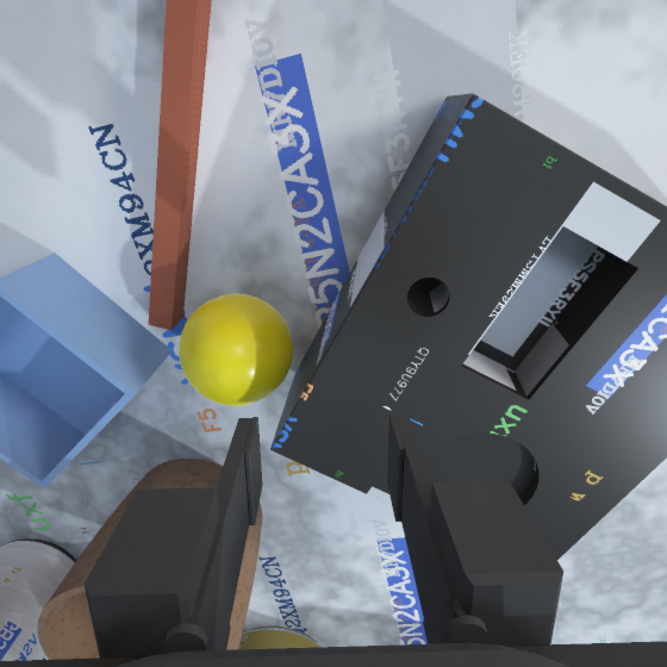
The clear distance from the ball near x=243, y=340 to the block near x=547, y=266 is 0.5 centimetres.
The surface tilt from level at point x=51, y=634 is 89 degrees.
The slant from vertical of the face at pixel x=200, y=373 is 68 degrees.
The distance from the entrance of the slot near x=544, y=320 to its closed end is 1.8 centimetres.
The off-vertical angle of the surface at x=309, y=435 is 90 degrees.
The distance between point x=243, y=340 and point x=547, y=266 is 10.1 centimetres.
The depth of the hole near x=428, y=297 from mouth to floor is 2.0 centimetres.
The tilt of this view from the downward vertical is 26 degrees.
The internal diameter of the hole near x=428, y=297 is 1.2 centimetres.
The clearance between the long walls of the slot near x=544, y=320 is 2.4 centimetres.
